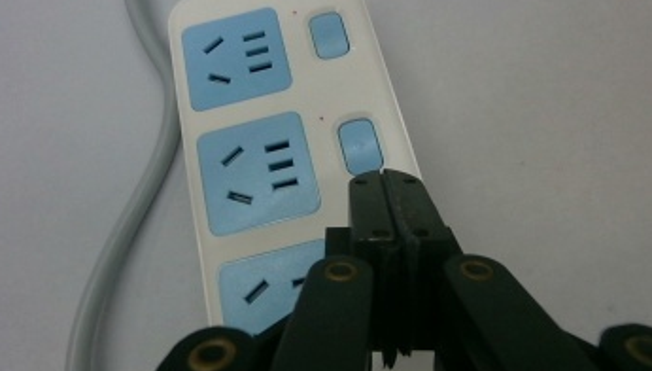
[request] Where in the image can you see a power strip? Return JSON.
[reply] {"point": [231, 161]}
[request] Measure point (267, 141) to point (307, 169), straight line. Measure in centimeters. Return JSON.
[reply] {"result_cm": 1.6}
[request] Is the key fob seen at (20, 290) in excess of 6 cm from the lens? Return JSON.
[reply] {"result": null}
